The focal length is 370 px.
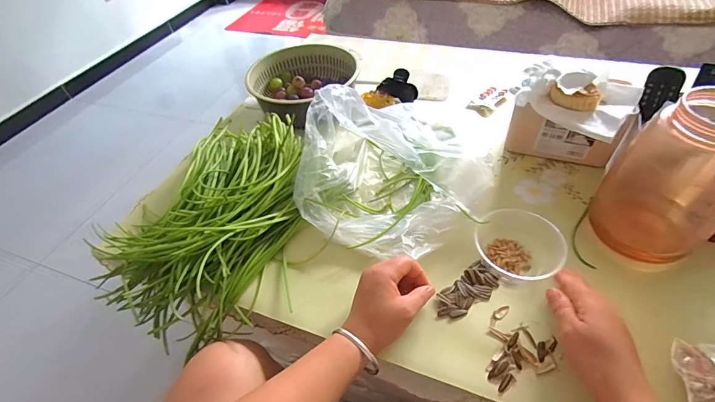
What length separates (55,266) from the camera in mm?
1186

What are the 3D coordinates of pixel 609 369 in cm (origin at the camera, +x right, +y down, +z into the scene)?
(22.8, 15.2, 33.5)

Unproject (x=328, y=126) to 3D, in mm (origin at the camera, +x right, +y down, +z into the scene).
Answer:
(-48, -123, 611)

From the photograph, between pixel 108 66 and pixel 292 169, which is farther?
pixel 108 66

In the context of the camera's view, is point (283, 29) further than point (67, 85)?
Yes

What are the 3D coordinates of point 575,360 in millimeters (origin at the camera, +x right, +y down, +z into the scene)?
(210, 154, 357)

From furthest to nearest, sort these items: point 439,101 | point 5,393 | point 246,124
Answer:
point 5,393, point 439,101, point 246,124

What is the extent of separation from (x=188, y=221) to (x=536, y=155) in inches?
22.16

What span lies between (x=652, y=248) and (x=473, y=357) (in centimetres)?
27.8

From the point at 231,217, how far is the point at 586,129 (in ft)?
1.666

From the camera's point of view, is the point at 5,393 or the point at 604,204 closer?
the point at 604,204

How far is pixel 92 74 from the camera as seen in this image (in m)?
2.018

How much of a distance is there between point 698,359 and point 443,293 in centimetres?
26.0

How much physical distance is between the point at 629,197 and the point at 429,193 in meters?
0.261

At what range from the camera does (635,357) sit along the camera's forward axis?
336 millimetres

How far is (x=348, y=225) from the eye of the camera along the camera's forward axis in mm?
532

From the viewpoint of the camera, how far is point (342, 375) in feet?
1.197

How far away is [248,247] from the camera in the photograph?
0.522 meters

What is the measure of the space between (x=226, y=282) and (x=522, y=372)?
376 mm

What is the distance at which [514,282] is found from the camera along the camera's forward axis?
47.9 cm

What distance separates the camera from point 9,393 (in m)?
1.086

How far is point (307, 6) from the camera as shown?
2.569 m

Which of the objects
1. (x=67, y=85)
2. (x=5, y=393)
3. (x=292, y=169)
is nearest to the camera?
(x=292, y=169)
